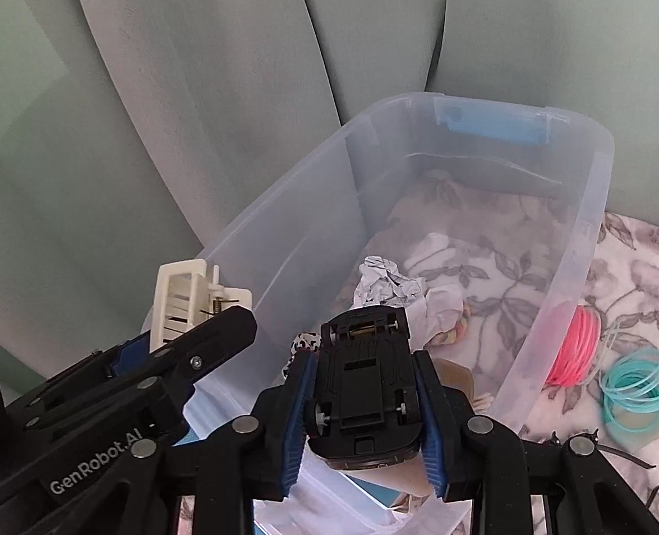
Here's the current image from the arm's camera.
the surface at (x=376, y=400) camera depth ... 9.6 cm
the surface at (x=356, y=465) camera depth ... 9.0 cm
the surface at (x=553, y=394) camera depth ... 22.2 cm
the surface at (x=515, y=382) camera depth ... 10.3 cm
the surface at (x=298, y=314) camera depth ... 28.9 cm
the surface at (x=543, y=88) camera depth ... 22.5 cm
